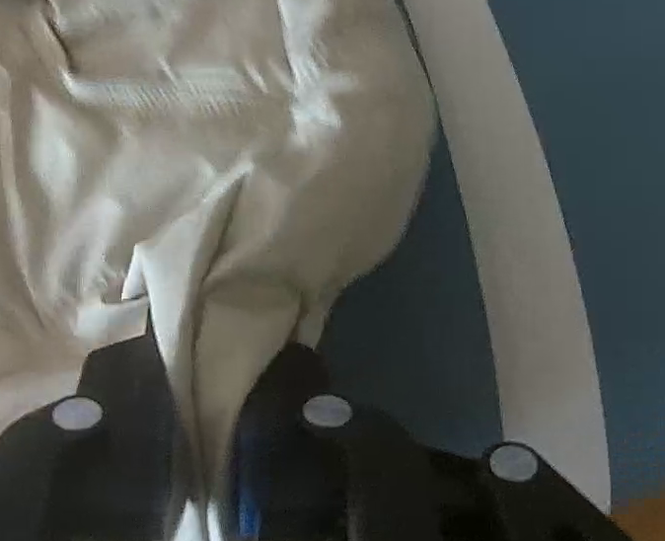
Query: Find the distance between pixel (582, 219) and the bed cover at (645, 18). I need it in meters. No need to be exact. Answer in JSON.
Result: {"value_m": 0.07}
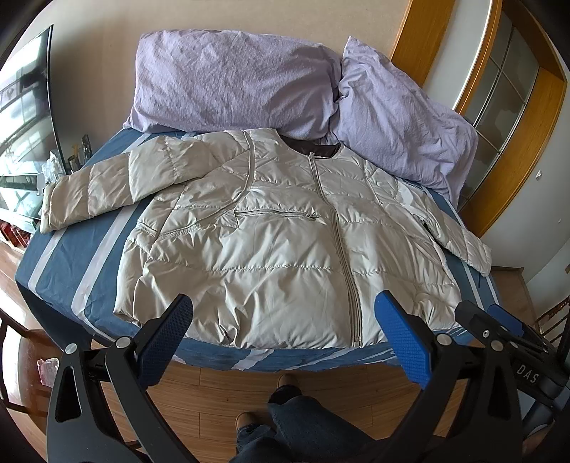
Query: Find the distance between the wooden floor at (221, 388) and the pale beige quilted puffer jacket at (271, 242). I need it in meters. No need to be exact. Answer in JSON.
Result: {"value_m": 0.83}
